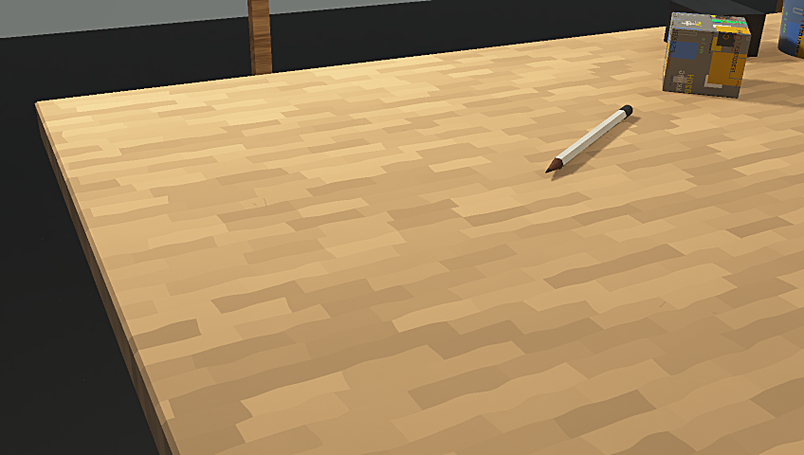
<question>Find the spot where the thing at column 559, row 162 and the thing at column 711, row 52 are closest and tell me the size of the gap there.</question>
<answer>about 0.07 m</answer>
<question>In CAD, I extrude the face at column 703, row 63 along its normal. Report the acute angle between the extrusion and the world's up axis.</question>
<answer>about 90°</answer>
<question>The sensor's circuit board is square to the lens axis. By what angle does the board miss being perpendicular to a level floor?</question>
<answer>about 27°</answer>
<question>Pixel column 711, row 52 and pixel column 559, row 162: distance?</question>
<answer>about 0.22 m</answer>
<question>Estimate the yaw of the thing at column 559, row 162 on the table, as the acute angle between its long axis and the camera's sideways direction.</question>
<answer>about 57°</answer>
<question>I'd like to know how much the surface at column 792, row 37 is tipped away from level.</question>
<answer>about 85°</answer>
